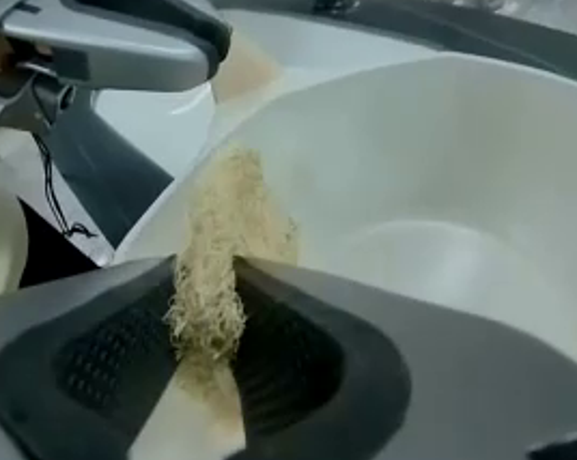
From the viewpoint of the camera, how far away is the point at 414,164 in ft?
0.761

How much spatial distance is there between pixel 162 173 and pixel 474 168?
0.273 metres

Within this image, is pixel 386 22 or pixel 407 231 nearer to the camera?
pixel 407 231

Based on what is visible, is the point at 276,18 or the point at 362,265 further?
the point at 276,18

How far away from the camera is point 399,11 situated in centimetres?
37.2

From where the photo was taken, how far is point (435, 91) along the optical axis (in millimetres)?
199

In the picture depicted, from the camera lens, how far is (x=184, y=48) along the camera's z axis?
0.095 metres

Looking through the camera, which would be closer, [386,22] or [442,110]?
[442,110]

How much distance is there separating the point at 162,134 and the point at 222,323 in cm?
30.0

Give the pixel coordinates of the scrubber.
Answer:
[214, 250]

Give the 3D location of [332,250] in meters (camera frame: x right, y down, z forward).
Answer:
(0.032, 0.015, 0.249)

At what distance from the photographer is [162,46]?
92 millimetres

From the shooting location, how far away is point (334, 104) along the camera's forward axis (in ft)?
0.657

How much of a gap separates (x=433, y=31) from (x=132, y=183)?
0.405 m

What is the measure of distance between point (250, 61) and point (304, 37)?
0.821 feet

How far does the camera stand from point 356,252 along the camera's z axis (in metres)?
0.250

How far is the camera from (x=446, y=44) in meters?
0.344

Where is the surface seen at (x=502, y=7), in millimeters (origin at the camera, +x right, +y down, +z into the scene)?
(1400, -1187, 1567)
